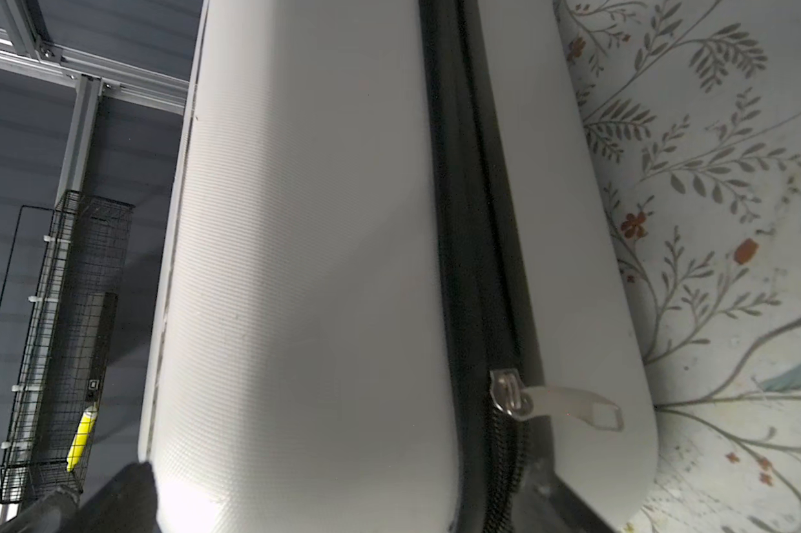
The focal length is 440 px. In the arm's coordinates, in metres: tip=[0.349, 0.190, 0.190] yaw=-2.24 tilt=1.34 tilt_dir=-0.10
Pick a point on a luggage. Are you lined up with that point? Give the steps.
Luggage: at (390, 278)
Going straight down, the gripper lands at: (774, 485)
Offset right in the picture: about -0.010 m
Offset up in the picture: about 0.055 m
Picture right, in the arm's axes = (cos(yaw), sin(yaw)) = (cos(-2.24), sin(-2.24)) = (-0.620, -0.784)
Picture up, in the arm's axes = (-sin(yaw), cos(yaw)) = (0.784, -0.620)
Move = offset right * picture right + offset up * picture up = -0.010 * (-0.620, -0.784) + 0.055 * (0.784, -0.620) = (0.049, -0.026) m
Goal = tip + move = (0.349, 0.190) + (0.049, -0.026) = (0.398, 0.164) m
Length of the move = sqrt(0.049^2 + (-0.026)^2) = 0.055 m
Lined up (within 0.02 m)? 0.055 >= 0.02, so no
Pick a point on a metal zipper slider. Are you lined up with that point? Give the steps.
Metal zipper slider: at (524, 402)
Going straight down, the gripper lands at: (774, 485)
Offset right in the picture: about -0.012 m
Offset up in the picture: about 0.023 m
Picture right, in the arm's axes = (cos(yaw), sin(yaw)) = (cos(-2.24), sin(-2.24)) = (-0.620, -0.784)
Picture up, in the arm's axes = (-sin(yaw), cos(yaw)) = (0.784, -0.620)
Move = offset right * picture right + offset up * picture up = -0.012 * (-0.620, -0.784) + 0.023 * (0.784, -0.620) = (0.025, -0.005) m
Goal = tip + move = (0.349, 0.190) + (0.025, -0.005) = (0.374, 0.185) m
Length of the move = sqrt(0.025^2 + (-0.005)^2) = 0.025 m
Lined up (within 0.02 m)? 0.025 >= 0.02, so no
